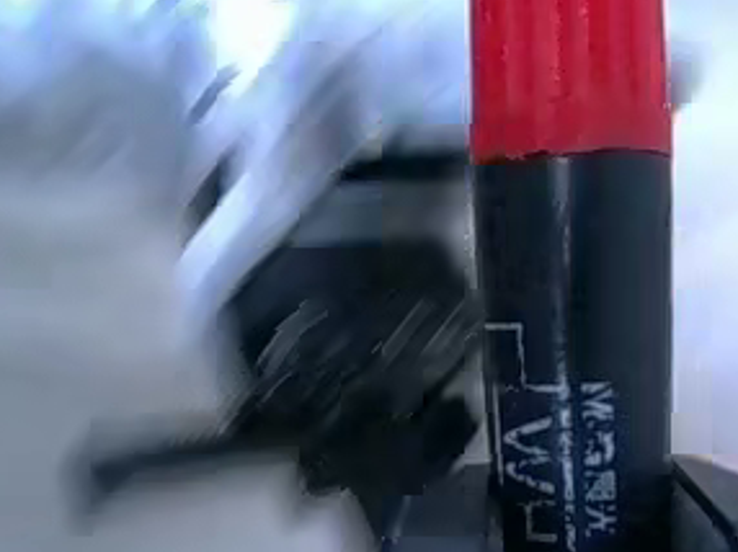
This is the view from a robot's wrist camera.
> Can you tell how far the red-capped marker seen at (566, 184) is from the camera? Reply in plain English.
The scene depth at the red-capped marker seen at (566, 184) is 9 cm.
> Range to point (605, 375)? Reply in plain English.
Seen from the camera, point (605, 375) lies at a depth of 9 cm.
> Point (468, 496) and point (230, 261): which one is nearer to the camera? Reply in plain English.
Of point (468, 496) and point (230, 261), the one in front from the camera's view is point (468, 496).
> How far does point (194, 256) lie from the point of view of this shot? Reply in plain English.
Seen from the camera, point (194, 256) lies at a depth of 22 cm.
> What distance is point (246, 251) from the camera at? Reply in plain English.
The estimated depth of point (246, 251) from the camera is 21 cm.
